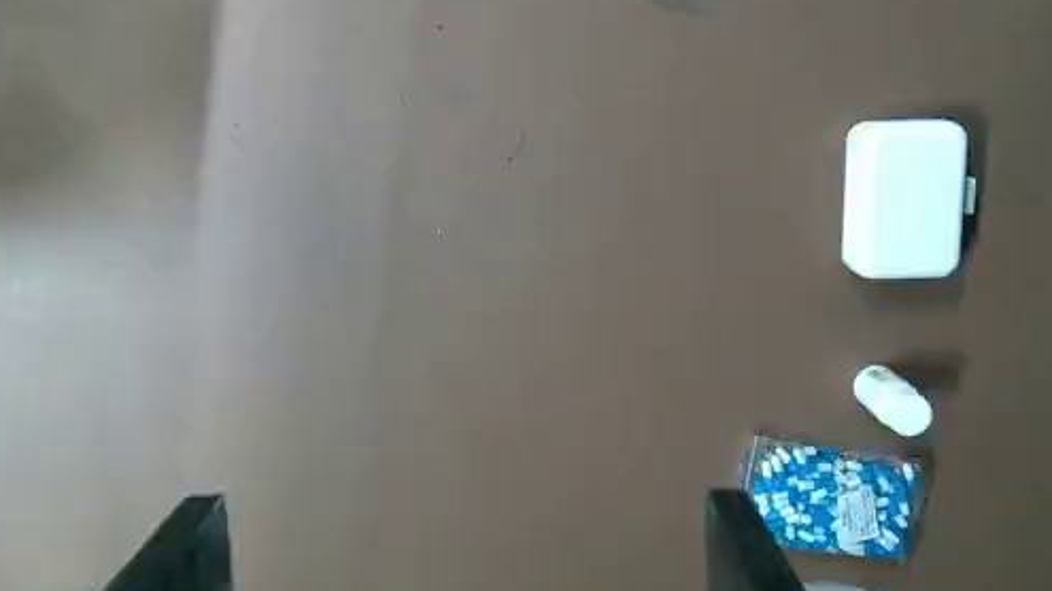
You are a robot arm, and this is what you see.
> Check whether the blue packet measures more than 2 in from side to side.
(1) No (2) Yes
2
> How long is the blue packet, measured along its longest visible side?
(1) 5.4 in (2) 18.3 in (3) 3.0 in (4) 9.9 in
1
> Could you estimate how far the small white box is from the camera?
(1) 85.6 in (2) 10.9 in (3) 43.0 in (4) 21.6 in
4
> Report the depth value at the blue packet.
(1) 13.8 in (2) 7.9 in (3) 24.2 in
3
